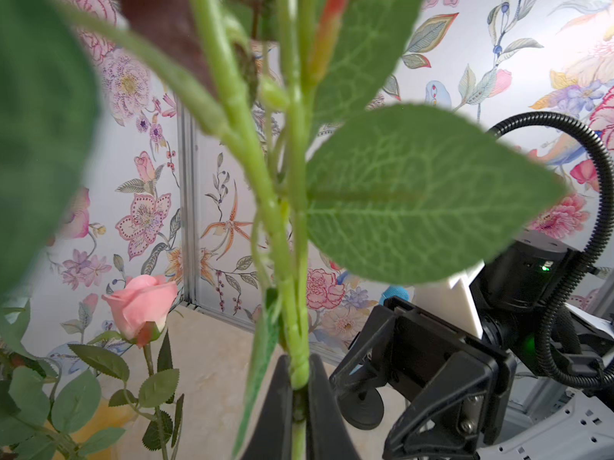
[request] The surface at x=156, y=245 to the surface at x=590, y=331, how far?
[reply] 80.9 cm
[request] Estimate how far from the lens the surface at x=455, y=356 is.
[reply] 17.7 cm
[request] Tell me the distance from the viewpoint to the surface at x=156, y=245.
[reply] 69.2 cm
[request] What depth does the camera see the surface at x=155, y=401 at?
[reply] 23.1 cm
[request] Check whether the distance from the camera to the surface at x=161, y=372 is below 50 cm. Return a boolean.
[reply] True
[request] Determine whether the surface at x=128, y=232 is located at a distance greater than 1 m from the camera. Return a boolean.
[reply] False
